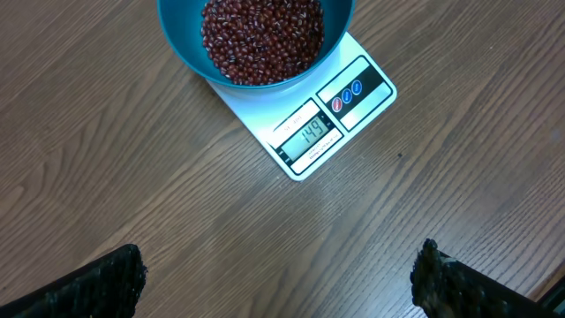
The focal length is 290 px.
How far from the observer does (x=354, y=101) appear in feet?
1.029

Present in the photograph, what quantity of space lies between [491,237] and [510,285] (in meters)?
0.054

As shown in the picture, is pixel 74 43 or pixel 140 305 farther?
pixel 74 43

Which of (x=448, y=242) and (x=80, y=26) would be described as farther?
(x=80, y=26)

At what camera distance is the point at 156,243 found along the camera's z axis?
329mm

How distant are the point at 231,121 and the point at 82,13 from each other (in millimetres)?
240

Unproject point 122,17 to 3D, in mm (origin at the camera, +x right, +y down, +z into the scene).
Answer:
(-202, -178, 356)

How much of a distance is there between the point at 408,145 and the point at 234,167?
0.654ft

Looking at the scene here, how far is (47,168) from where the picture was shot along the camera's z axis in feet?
1.128

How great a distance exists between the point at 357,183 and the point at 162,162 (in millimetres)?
227

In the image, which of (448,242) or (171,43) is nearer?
(171,43)

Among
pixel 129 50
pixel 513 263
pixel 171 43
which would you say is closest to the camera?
pixel 171 43

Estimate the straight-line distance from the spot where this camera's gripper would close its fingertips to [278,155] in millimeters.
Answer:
220

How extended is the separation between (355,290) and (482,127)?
23.1 cm

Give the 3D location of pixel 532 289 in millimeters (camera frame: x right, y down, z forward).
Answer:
(266, 138, 304)

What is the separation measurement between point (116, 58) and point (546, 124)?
50.8cm

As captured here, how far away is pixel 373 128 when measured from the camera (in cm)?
32.7

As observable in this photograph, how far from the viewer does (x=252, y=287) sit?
31.9 centimetres

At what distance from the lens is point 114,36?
35.4 centimetres

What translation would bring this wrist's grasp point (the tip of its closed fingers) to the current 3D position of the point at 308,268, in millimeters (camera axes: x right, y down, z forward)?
(29, 86, 223)

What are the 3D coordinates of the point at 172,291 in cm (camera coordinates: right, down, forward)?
(-12.6, 15.0, 32.3)

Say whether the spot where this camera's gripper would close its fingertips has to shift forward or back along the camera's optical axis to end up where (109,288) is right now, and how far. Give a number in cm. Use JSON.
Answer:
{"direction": "back", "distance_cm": 1.7}

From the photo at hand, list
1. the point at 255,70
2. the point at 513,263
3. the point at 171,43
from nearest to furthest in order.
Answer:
the point at 171,43
the point at 255,70
the point at 513,263

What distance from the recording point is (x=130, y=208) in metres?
0.334

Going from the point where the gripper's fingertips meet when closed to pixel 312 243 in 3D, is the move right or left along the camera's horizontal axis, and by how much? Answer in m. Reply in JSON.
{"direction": "right", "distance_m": 0.034}

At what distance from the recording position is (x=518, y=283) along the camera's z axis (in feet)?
1.001

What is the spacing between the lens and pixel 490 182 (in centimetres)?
31.5
